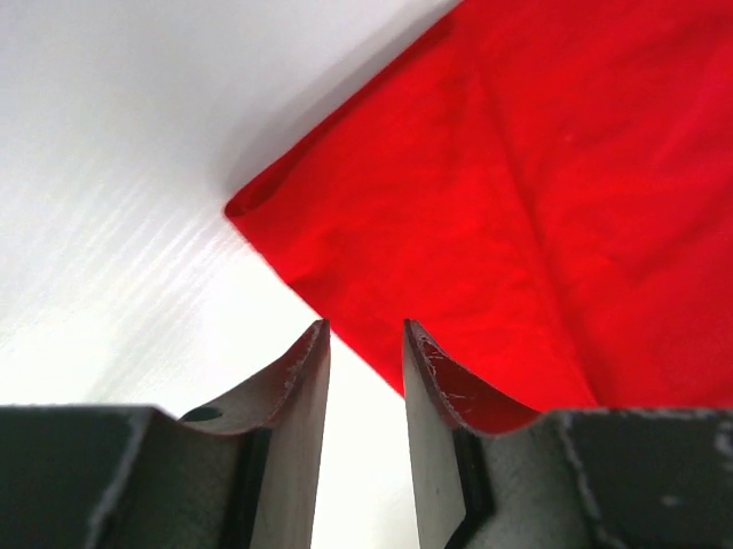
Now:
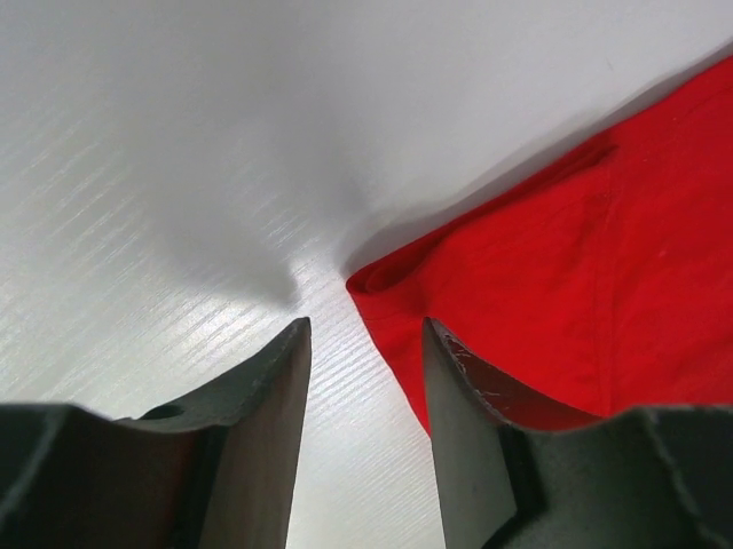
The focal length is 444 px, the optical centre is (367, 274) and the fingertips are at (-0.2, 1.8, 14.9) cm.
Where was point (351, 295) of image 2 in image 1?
[231, 220]
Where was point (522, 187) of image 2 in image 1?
[375, 82]
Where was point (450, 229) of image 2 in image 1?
[316, 137]
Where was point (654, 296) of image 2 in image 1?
[577, 187]
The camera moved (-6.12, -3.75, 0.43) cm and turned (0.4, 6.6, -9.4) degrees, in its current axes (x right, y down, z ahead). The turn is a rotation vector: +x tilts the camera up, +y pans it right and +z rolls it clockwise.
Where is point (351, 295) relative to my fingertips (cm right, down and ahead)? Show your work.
Same point in image 1: (231, 220)
Lens distortion: small
With the camera's turn undone = (231, 220) rotated by (-0.4, -6.6, 9.4) degrees = (184, 194)
Shift in x = 184 - 351 = -167 px
Pixels from centre = 184 - 367 = -183 px
Depth = (focal length * move right - pixels from centre * move ahead) / shift = (444 * (-6.12) - (-183) * 0.43) / (-167) = (-2717.28 - (-78.69)) / (-167) = -2638.59 / (-167) = 15.8 cm
Right of the camera = (x - centre x) * depth / focal length = (351 - 367) * 15.8 / 444 = -0.6 cm
Down from the camera = (y - centre y) * depth / focal length = (295 - 274) * 15.8 / 444 = 0.7 cm
From the fingertips = (right, down, depth) - fingertips = (-0.6, 0.7, 15.8) - (-0.2, 1.8, 14.9) = (-0.4, -1.1, 0.9) cm
Would the fingertips close on that exact spot? maybe
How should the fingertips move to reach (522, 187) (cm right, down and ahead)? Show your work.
Same point in image 1: (375, 82)
Lens distortion: small
With the camera's turn undone = (375, 82) rotated by (-0.4, -6.6, 9.4) degrees = (355, 85)
Shift in x = 355 - 522 = -167 px
Pixels from centre = 355 - 367 = -12 px
Depth = (focal length * move right - pixels from centre * move ahead) / shift = (444 * (-6.12) - (-12) * 0.43) / (-167) = (-2717.28 - (-5.16)) / (-167) = -2712.12 / (-167) = 16.2 cm
Right of the camera = (x - centre x) * depth / focal length = (522 - 367) * 16.2 / 444 = 5.7 cm
Down from the camera = (y - centre y) * depth / focal length = (187 - 274) * 16.2 / 444 = -3.2 cm
From the fingertips = (right, down, depth) - fingertips = (5.7, -3.2, 16.2) - (-0.2, 1.8, 14.9) = (5.9, -5.0, 1.3) cm
Would the fingertips close on that exact spot? no
